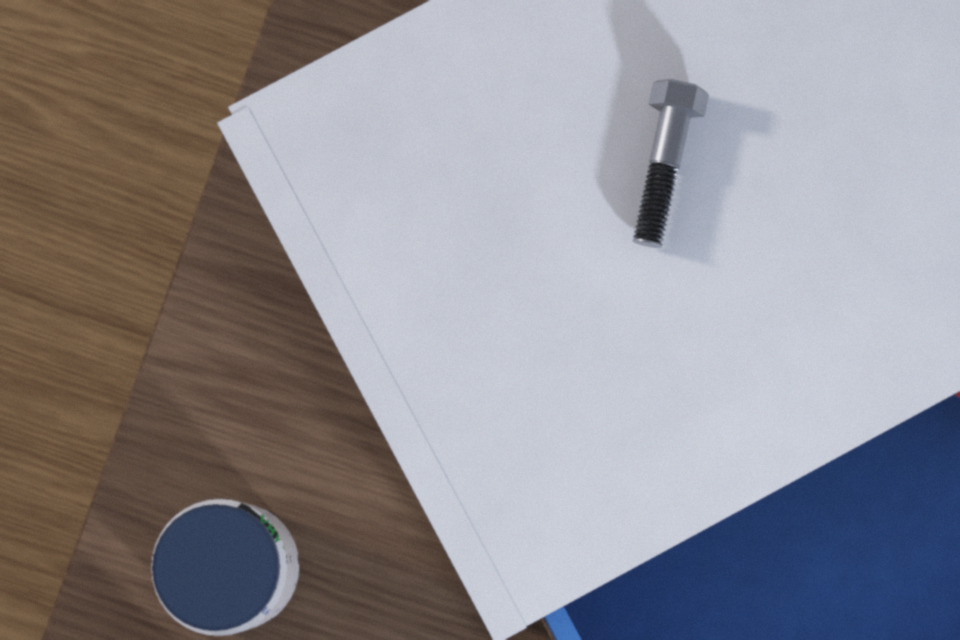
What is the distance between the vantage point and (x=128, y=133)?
2.164 m

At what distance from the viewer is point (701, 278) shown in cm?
89.5

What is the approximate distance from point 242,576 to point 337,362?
0.168m

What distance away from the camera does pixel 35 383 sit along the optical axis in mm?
2141

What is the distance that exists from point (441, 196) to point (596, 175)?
59mm

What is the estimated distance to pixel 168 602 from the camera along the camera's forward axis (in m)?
1.214

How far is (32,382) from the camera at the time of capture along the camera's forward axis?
214.1 cm

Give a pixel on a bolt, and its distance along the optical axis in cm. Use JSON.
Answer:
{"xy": [666, 154], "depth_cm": 88.4}

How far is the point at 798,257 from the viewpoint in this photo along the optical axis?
0.895 m

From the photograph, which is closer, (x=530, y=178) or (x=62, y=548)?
(x=530, y=178)

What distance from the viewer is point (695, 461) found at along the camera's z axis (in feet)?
2.913

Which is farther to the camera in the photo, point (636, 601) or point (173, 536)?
point (173, 536)

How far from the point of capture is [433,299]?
2.932 ft

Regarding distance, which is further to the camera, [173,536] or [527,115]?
[173,536]

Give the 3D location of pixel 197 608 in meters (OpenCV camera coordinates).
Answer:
(-0.144, 0.147, 1.213)

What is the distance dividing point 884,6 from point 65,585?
628 mm

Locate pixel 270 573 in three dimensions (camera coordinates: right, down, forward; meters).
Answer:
(-0.107, 0.129, 1.215)

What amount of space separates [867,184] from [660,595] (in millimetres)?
201
